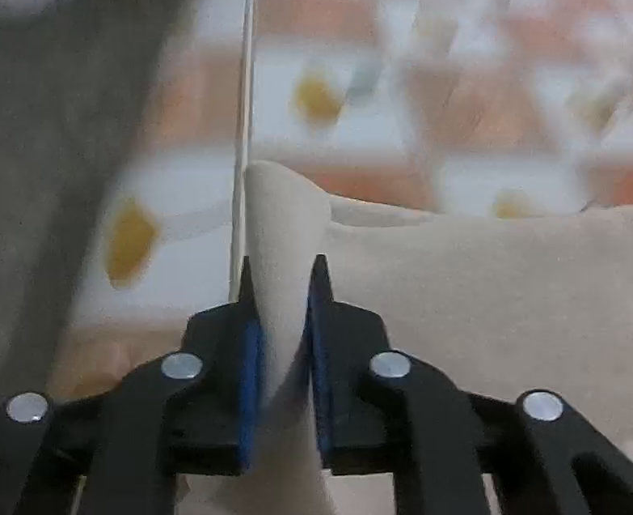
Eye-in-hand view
Camera distance of the spot at pixel <120, 87>? Give it in millimetres.
Answer: 992
Along the viewing direction, how far away is the spot at pixel <266, 348>? Give it in millimetres.
Answer: 97
distance from camera to the spot at pixel <487, 337>? Give it in millimetres.
Answer: 170
How much farther than the spot at pixel <191, 391> is the spot at pixel <183, 63> from the camera? Give it in millimetres.
Answer: 215
